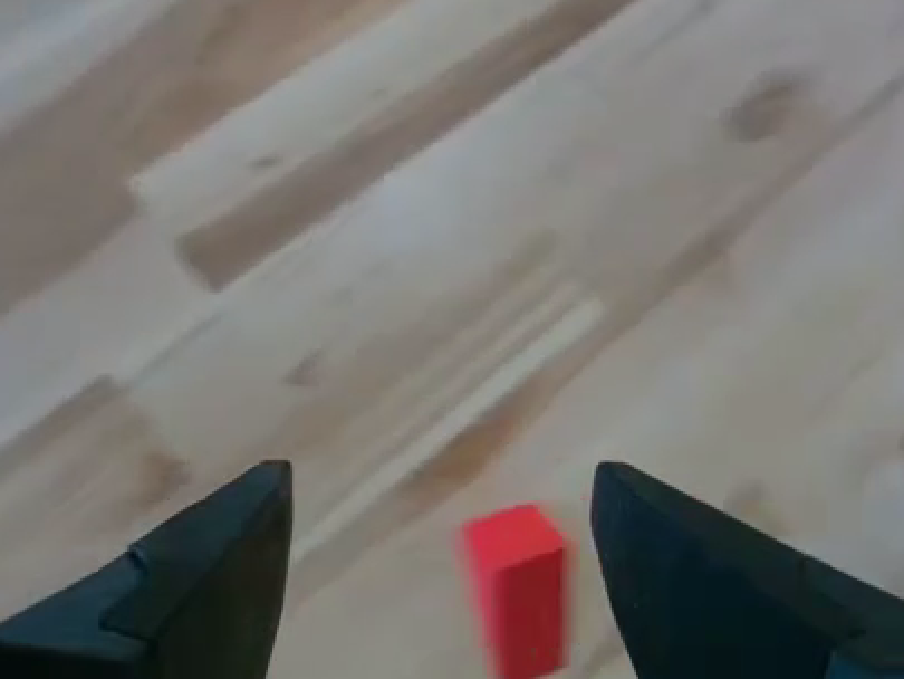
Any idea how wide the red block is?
3.3 centimeters

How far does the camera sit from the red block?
25.6 centimeters

